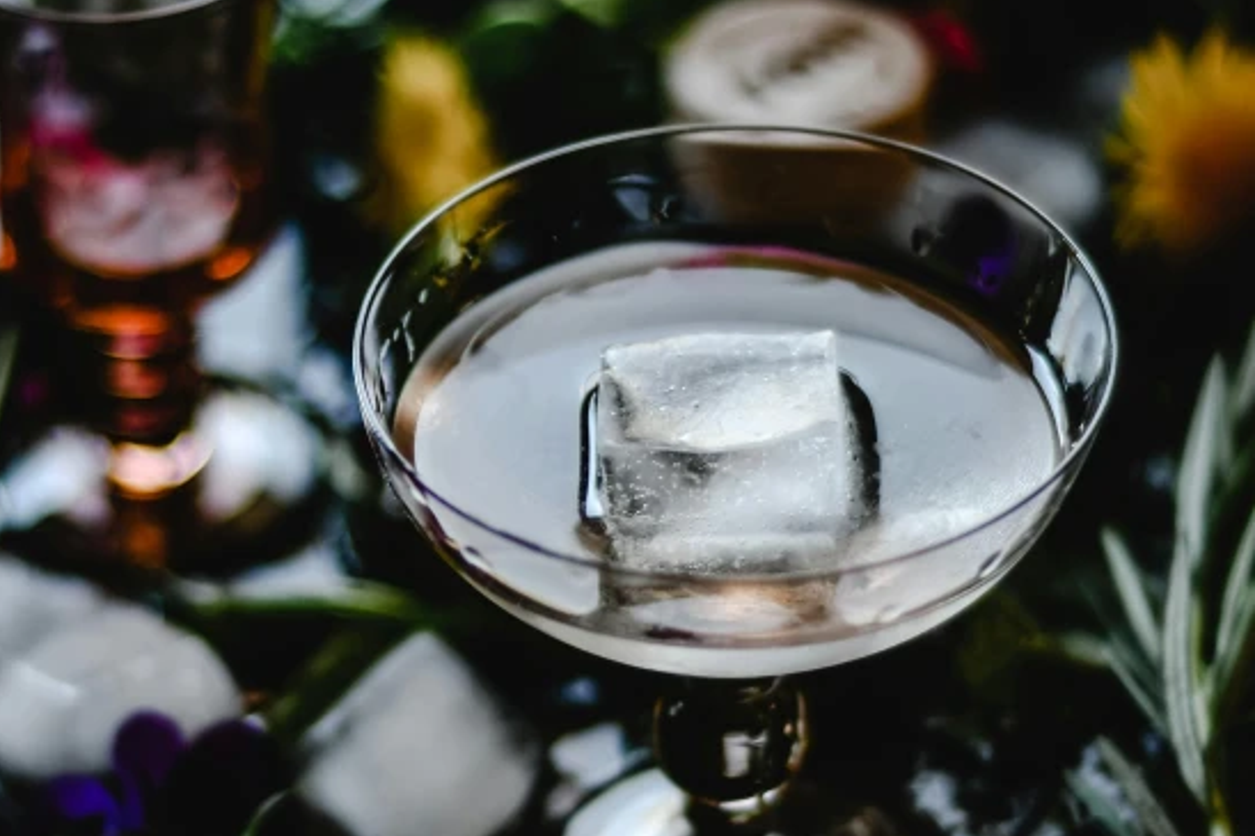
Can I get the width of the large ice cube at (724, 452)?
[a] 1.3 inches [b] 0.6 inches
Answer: a
